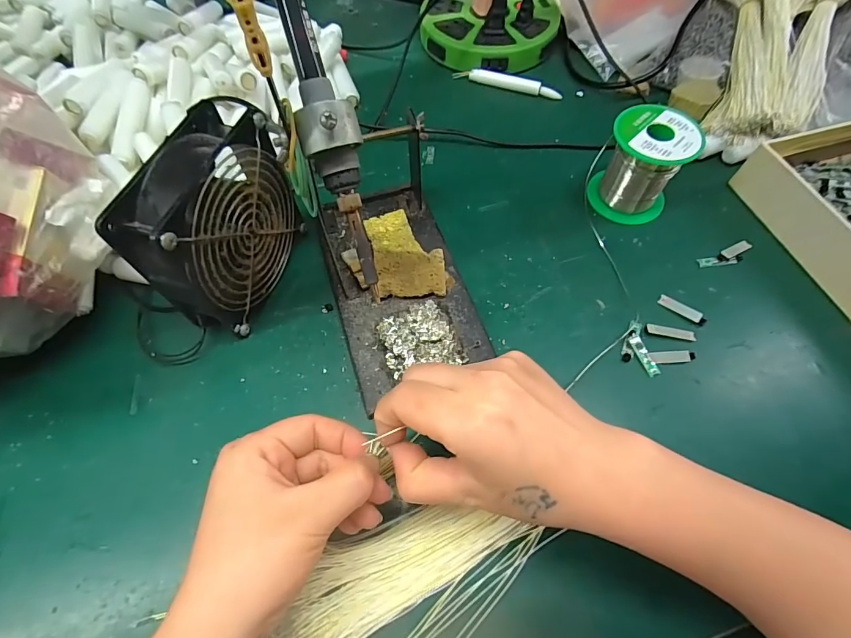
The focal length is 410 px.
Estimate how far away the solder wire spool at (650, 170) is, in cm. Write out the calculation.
Endpoints: (671, 107), (619, 224)
Real span ≈ 11.0 cm
Span in the image = √((671 - 619)² + (224 - 107)²) = 128 px
Depth = focal length × real span / span in the image = 410 × 11.0 / 128 = 35.2 cm
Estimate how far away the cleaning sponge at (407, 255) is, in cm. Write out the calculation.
Endpoints: (397, 209), (417, 297)
Real span ≈ 7.2 cm
Span in the image = √((417 - 397)² + (297 - 209)²) = 90 px
Depth = focal length × real span / span in the image = 410 × 7.2 / 90 = 32.8 cm
